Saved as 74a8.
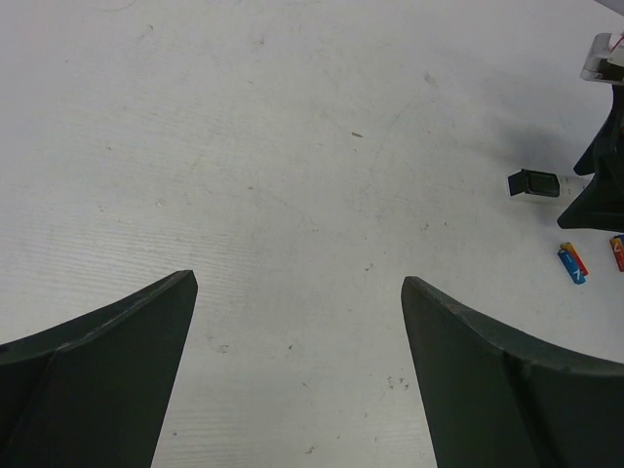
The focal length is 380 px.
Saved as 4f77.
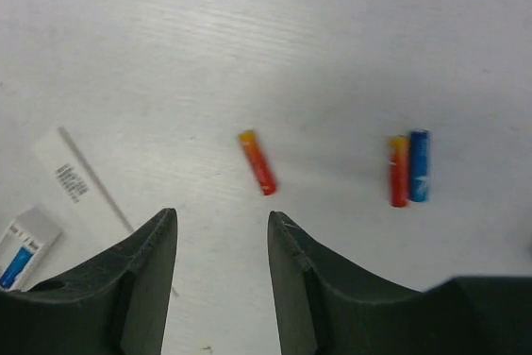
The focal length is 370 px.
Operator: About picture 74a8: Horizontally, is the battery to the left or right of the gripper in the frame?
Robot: Right.
